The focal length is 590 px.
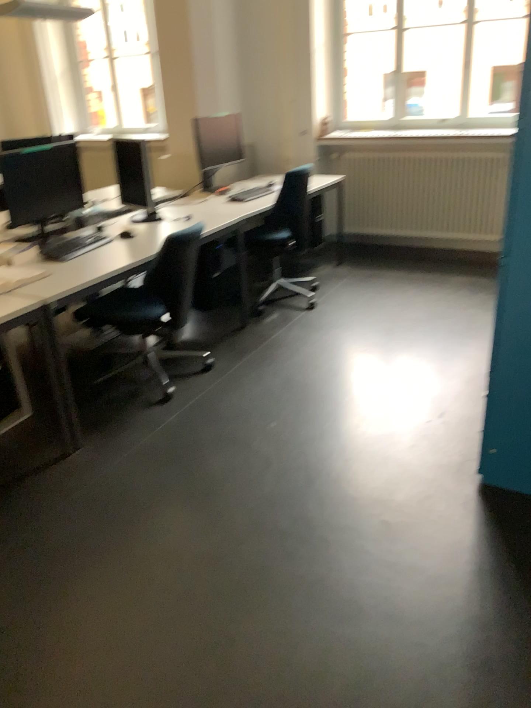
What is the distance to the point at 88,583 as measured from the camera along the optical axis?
1922mm

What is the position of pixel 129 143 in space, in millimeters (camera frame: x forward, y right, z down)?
(3473, -791, -1191)

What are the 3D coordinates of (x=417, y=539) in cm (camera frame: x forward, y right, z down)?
(203, 53, 66)

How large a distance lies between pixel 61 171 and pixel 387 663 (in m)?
2.67

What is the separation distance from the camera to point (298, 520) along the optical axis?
2145 mm

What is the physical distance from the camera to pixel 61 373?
259 centimetres

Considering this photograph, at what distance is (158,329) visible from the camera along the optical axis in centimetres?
311

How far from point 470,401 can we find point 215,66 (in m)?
3.33

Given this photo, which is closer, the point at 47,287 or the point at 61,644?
the point at 61,644

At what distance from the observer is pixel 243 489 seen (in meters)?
2.32

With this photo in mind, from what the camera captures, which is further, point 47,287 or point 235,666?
point 47,287

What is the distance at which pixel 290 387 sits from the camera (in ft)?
10.1

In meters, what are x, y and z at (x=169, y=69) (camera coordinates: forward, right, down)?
(4.58, -0.74, -2.15)

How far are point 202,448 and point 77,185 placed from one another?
158cm

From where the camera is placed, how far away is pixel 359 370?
3191 millimetres

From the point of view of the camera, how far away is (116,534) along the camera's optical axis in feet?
6.98

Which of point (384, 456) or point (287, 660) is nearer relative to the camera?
point (287, 660)

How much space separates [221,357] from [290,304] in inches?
34.8

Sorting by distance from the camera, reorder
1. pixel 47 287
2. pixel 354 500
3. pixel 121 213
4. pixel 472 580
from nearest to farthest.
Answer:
pixel 472 580 → pixel 354 500 → pixel 47 287 → pixel 121 213

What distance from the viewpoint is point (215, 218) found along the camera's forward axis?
336 centimetres

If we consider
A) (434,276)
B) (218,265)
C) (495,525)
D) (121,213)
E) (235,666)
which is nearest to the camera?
(235,666)

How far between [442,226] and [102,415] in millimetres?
3352

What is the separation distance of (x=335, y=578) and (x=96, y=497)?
0.99 meters
